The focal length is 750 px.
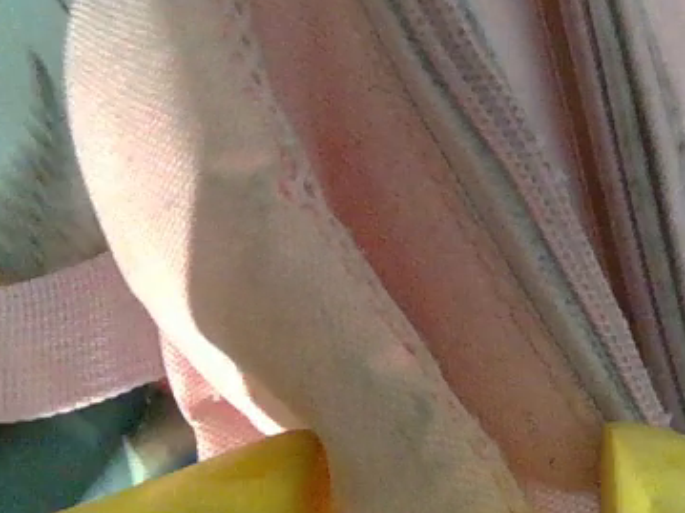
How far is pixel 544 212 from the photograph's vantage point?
0.321ft

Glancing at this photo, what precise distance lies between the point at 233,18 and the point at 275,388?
4.6cm

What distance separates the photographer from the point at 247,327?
0.093 m

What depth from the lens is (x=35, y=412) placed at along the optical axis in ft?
0.479

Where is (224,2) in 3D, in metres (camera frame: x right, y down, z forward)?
(-0.015, -0.032, 0.094)

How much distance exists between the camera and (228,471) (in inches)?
3.28

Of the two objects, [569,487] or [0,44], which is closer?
[569,487]

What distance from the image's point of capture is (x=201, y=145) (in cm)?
9.3

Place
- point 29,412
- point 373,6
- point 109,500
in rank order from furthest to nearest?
point 29,412 > point 373,6 > point 109,500

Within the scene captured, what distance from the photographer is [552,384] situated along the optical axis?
0.096 m

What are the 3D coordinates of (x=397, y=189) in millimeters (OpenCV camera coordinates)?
(8, -9, 100)

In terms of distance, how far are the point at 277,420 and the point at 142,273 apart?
28mm

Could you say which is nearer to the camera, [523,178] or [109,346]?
[523,178]

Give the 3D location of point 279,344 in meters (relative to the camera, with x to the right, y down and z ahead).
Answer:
(-0.007, 0.010, 0.091)

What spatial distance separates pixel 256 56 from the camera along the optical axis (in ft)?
0.306

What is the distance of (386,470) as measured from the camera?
0.085m

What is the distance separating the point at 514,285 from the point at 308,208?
0.097 feet

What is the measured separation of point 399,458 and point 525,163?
0.136 feet

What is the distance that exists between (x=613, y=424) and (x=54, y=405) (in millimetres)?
103

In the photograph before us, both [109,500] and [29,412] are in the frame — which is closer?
[109,500]

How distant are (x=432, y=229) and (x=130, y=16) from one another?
0.048 meters

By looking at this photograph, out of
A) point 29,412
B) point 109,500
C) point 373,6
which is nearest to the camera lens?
point 109,500

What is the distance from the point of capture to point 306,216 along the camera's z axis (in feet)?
0.294
